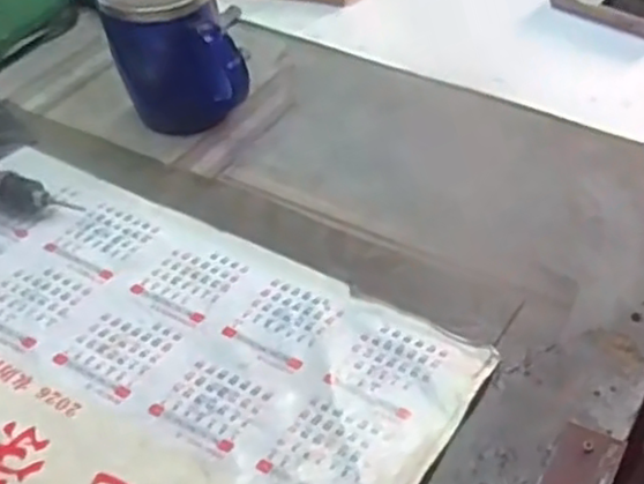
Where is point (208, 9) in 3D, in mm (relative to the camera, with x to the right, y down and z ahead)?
(-83, -177, 647)

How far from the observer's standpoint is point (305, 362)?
50.3cm

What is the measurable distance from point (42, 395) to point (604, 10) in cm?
64.1

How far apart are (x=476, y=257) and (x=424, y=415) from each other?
146mm

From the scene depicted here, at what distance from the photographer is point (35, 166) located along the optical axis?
669mm

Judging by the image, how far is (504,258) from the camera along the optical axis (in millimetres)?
552

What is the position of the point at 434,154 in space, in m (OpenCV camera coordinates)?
(0.095, -0.071, 0.640)

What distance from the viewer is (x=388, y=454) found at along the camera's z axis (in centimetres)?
44.2

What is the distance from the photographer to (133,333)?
1.770 feet

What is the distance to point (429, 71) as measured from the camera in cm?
75.8

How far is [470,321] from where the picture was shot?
0.515 m

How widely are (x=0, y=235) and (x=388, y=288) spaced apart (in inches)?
11.60

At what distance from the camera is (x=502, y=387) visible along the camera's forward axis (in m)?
0.470

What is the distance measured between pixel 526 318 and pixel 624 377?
7.8 cm

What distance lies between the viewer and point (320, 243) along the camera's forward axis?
0.582m

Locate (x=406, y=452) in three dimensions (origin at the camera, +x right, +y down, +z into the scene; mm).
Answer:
(51, 124, 441)
